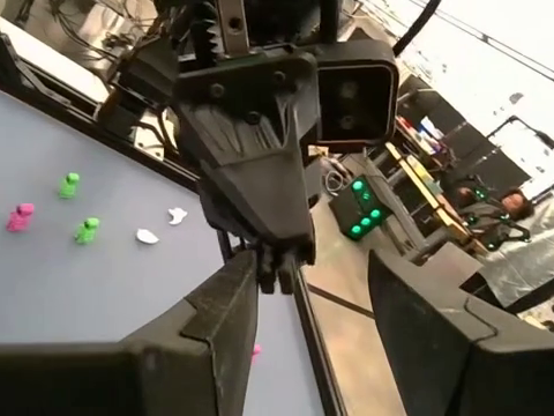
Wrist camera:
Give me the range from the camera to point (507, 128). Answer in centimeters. That's 382 centimeters.
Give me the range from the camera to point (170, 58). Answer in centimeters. That's 49 centimeters.
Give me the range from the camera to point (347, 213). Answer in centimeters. That's 374 centimeters.
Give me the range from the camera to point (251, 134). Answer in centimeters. That's 14 centimeters.
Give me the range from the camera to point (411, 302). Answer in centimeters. That's 8 centimeters.
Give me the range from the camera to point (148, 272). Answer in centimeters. That's 45 centimeters.
